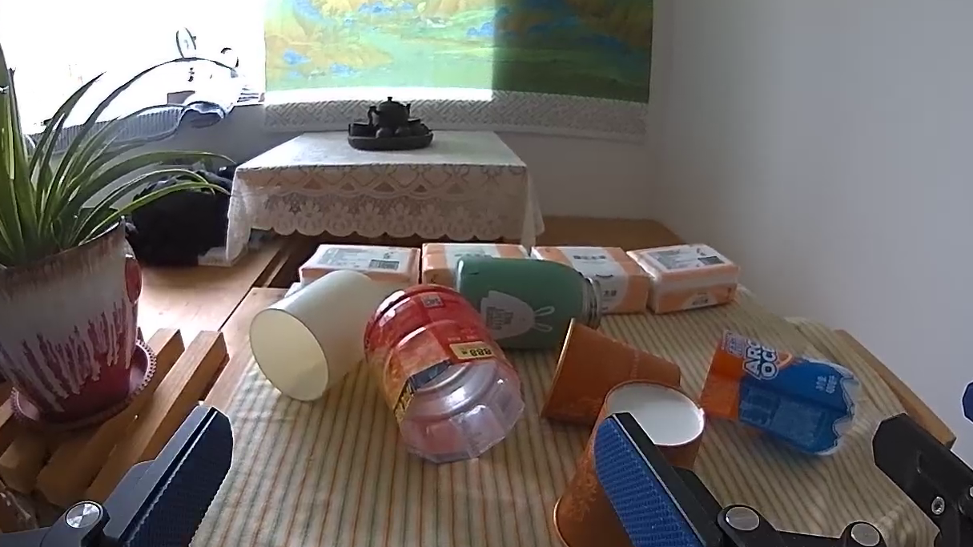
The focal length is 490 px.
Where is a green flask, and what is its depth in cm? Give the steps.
Location: (529, 302)
Opposite edges: (528, 258), (528, 348)
Size in the image = 348 − 258 = 90 px
Physical size ≈ 7.6 cm
Distance = focal length × physical size / size in the image = 490 × 7.6 / 90 = 41.4 cm
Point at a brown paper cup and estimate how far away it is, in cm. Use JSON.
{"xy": [596, 363], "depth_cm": 29.9}
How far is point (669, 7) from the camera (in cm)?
153.2
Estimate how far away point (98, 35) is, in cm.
204.7
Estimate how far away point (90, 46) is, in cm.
206.6
